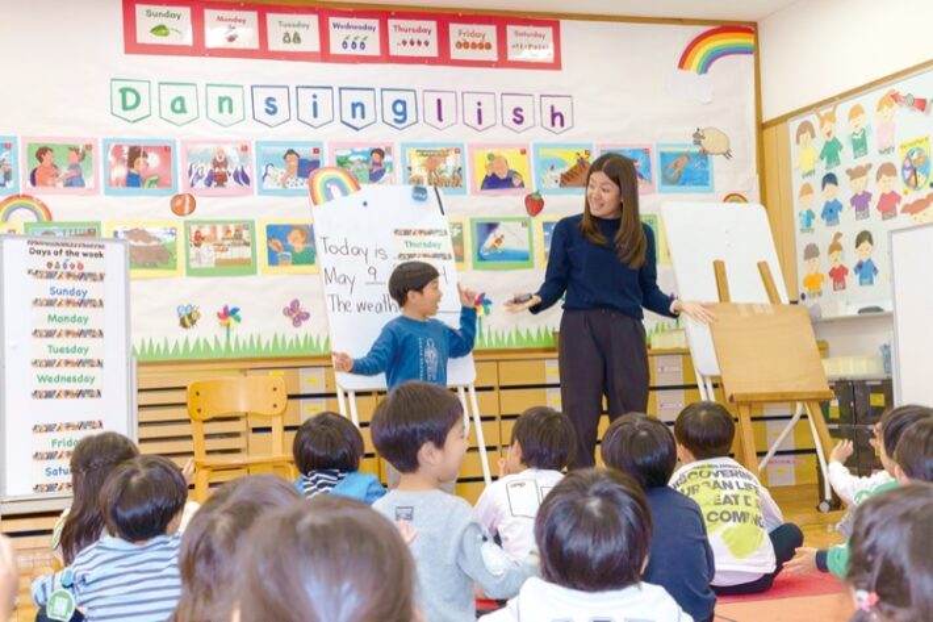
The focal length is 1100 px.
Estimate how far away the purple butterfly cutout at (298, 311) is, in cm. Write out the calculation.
Endpoints: (287, 303), (305, 323)
True span ~ 14.2 cm
Apparent span = sqrt((305 - 287)**2 + (323 - 303)**2) = 27 px
Distance from the camera = focal length * true span / apparent span = 1100 * 14.2 / 27 = 578.5 cm
